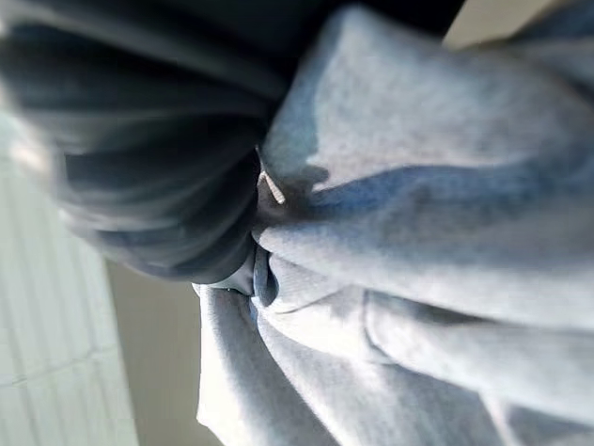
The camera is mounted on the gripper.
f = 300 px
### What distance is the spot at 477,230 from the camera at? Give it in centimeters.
around 6.6 centimeters

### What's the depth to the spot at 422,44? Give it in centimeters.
around 5.7 centimeters

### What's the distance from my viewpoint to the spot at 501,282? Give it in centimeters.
around 6.3 centimeters

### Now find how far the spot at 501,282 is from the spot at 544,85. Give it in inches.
around 1.5 inches

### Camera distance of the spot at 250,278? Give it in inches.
around 3.7 inches

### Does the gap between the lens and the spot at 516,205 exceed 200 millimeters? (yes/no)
no

